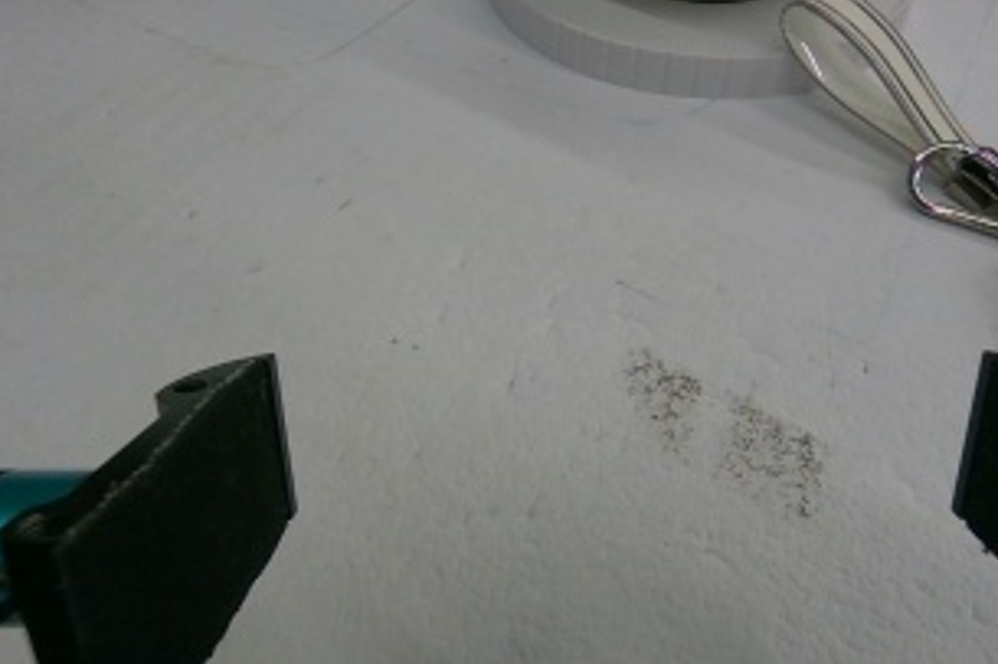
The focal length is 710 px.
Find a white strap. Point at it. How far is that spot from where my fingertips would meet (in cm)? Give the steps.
Where the fingertips would meet: pixel (601, 394), depth ≈ 11.2 cm
White strap: pixel (849, 44), depth ≈ 22.9 cm
Ahead = object depth - fingertip depth = 22.9 - 11.2 = 11.7 cm
Right of the fingertips ≈ 9.0 cm
Down from the fingertips ≈ -10.7 cm
Straight-line distance = √(ahead² + right² + down²) = √(11.7² + 9.0² + (-10.7)²) = 18.2 cm
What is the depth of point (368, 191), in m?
0.211
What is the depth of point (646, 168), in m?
0.219
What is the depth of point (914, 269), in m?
0.194
